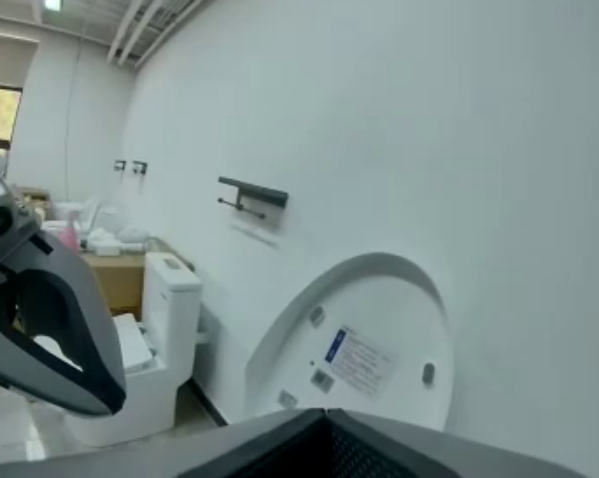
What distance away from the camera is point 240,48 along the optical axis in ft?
4.10

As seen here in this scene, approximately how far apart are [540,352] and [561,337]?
0.05 meters

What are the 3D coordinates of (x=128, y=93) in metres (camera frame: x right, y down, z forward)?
(-2.650, -2.302, 3.619)

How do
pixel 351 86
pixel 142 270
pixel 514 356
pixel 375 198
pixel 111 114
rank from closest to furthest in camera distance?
pixel 514 356
pixel 375 198
pixel 351 86
pixel 142 270
pixel 111 114

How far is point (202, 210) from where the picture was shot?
4.176 ft

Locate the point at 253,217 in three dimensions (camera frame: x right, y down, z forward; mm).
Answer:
(-170, -78, 977)

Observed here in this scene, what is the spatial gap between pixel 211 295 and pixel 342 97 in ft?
3.07

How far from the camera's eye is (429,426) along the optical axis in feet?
1.18

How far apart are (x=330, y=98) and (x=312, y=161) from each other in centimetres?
20.6

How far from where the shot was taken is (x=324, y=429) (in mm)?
87

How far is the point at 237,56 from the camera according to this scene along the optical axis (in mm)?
1261

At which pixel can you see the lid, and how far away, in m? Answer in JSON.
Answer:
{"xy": [359, 342], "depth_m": 0.506}

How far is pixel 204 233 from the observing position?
123.8cm

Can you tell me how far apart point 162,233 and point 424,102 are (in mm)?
1650

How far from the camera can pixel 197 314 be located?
0.93 metres

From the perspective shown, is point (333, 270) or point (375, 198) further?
point (375, 198)

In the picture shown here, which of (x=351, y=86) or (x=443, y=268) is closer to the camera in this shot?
(x=443, y=268)

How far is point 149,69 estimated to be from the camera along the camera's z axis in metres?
2.93
